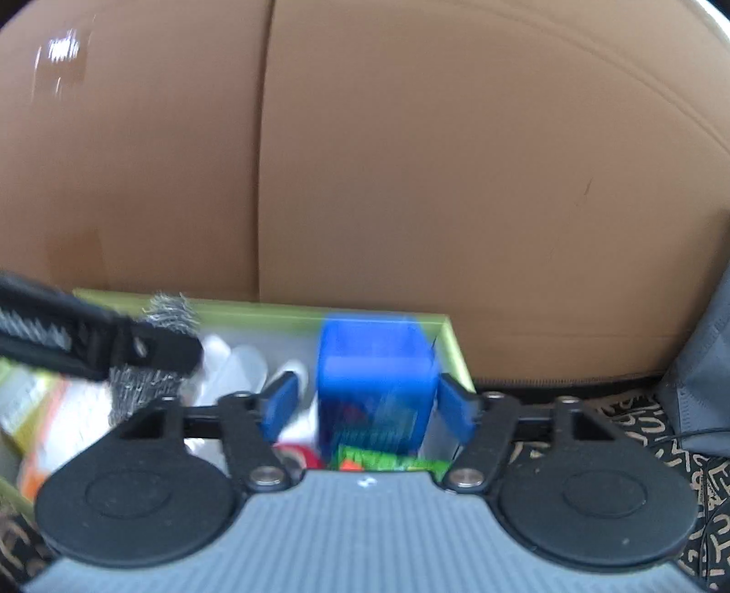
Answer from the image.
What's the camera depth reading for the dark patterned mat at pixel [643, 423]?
Maybe 9.2 inches.

